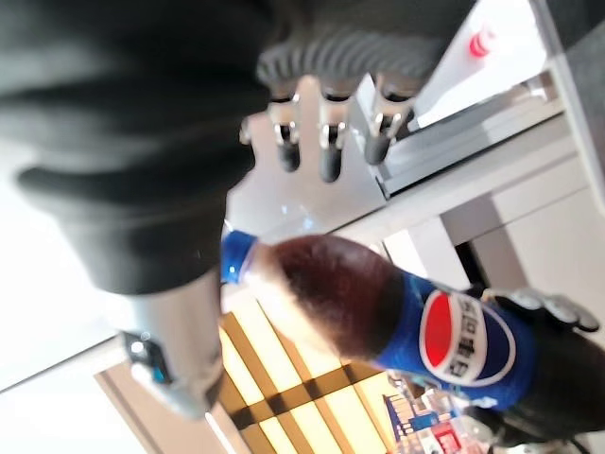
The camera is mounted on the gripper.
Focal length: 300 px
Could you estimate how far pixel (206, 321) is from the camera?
Roughly 8.0 centimeters from the viewpoint.
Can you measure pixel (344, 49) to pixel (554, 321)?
Straight line: 18.6 centimeters.
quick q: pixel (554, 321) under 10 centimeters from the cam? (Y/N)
N.
